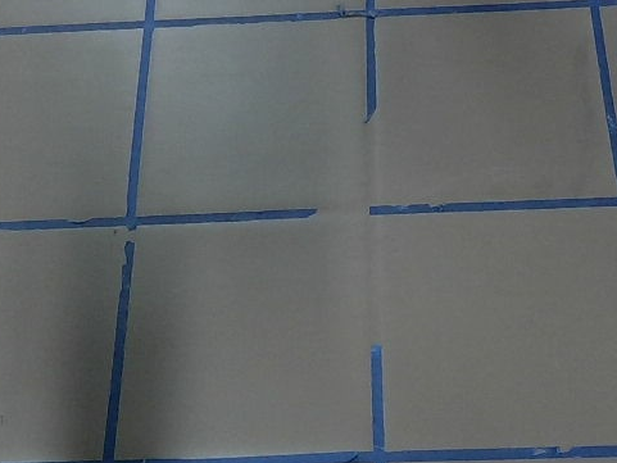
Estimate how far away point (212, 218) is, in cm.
89.0
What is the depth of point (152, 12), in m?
0.997
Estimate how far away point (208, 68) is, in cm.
96.4
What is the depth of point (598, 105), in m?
0.914
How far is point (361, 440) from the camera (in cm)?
79.1
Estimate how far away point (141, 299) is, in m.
0.861
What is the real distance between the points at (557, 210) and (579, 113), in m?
0.112
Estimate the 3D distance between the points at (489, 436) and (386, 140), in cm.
31.1
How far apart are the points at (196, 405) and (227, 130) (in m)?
0.289
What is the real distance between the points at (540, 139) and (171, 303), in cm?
40.1
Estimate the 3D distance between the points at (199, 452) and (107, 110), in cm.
37.7
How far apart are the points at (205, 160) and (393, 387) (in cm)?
30.4
